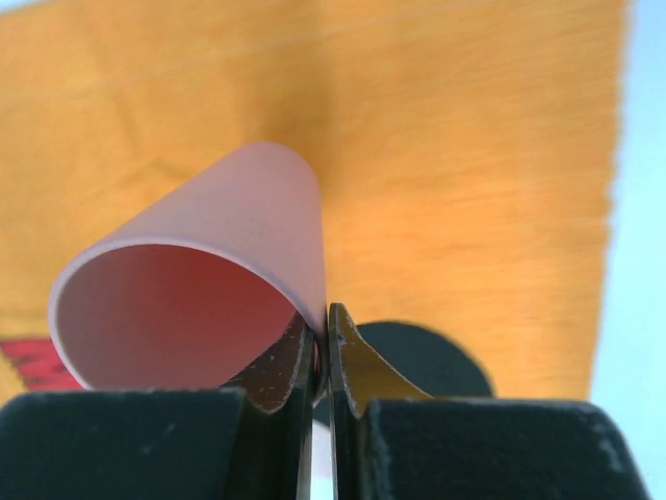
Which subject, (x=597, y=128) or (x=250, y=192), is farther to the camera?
(x=597, y=128)

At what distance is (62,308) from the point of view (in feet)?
0.39

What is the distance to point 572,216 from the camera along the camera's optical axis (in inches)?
9.73

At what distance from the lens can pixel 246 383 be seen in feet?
0.26

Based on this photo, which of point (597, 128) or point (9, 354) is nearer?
point (597, 128)

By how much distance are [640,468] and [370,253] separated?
0.933ft

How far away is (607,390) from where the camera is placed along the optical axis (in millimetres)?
297

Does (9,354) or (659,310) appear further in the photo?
(9,354)

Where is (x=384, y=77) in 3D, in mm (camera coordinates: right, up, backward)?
(29, 100, -230)

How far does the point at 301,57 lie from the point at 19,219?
250 millimetres

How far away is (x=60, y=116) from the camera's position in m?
0.27

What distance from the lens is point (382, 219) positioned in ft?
0.87

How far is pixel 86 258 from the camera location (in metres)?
0.11

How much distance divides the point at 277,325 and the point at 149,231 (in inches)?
3.64

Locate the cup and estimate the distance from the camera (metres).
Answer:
(239,229), 0.121 metres

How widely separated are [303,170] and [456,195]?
9.6cm

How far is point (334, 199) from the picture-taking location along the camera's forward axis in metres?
0.26

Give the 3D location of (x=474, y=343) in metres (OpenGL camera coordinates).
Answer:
(0.103, -0.065, -0.295)
